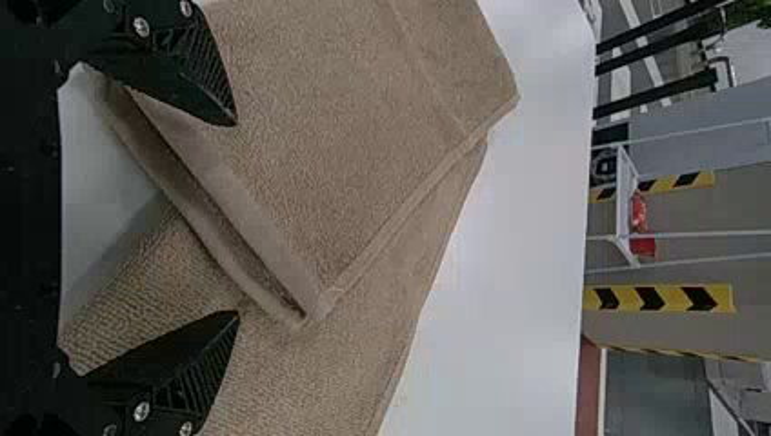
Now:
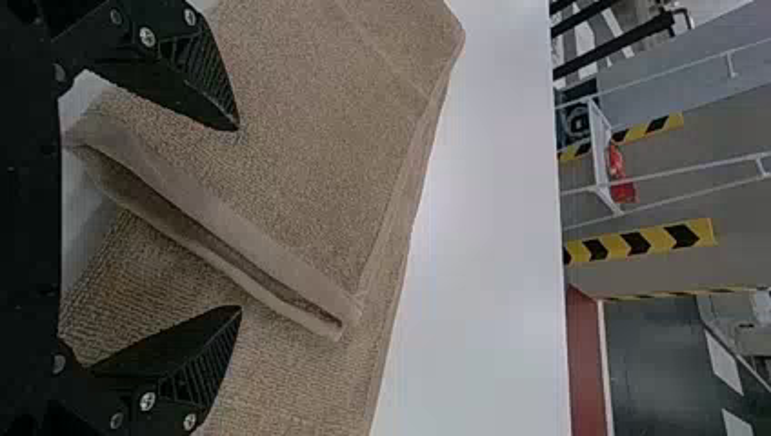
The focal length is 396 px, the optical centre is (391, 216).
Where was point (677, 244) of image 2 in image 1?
[693, 306]
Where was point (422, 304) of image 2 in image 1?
[435, 411]
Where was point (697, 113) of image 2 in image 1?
[729, 174]
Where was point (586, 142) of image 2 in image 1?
[611, 187]
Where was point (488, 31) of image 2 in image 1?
[533, 102]
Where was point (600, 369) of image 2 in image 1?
[596, 419]
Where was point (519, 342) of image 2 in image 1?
out of view
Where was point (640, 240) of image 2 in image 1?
[655, 297]
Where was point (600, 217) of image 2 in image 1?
[616, 266]
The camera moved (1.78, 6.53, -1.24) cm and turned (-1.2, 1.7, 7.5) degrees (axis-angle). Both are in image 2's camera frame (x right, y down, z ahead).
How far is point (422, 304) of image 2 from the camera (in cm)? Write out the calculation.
In image 1: (435, 411)
Lens distortion: small
Corrected for the turn = (435, 411) rotated by (1.2, -1.7, -7.5) degrees = (447, 394)
Shift in y = 394 - 304 = 90 px
Pixels from centre = 394 - 216 = 178 px
Depth = (focal length * move down - pixels from centre * move ahead) / shift = (396 * 6.53 - 178 * (-1.24)) / 90 = (2585.88 - (-220.72)) / 90 = 2806.6 / 90 = 31.2 cm
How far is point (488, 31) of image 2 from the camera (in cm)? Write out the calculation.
In image 1: (533, 102)
Lens distortion: small
Corrected for the turn = (533, 102) rotated by (1.2, -1.7, -7.5) degrees = (504, 77)
Shift in y = 77 - 31 = 46 px
Pixels from centre = 77 - 216 = -139 px
Depth = (focal length * move down - pixels from centre * move ahead) / shift = (396 * 6.53 - (-139) * (-1.24)) / 46 = (2585.88 - 172.36) / 46 = 2413.52 / 46 = 52.5 cm
